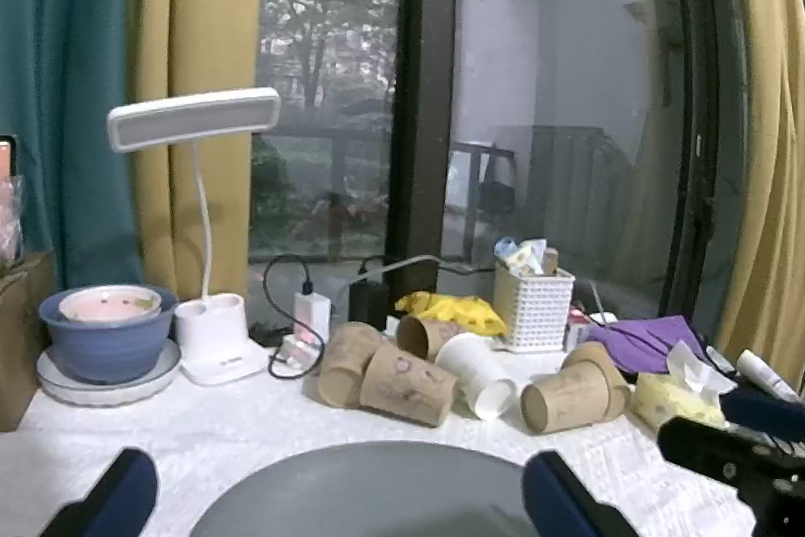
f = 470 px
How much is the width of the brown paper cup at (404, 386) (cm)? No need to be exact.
~6 cm

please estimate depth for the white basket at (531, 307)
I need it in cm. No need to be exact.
~63 cm

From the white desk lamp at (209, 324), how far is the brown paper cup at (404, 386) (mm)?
~247 mm

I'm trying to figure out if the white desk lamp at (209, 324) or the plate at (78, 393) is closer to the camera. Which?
The plate

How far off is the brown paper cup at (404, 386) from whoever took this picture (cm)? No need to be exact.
~45 cm

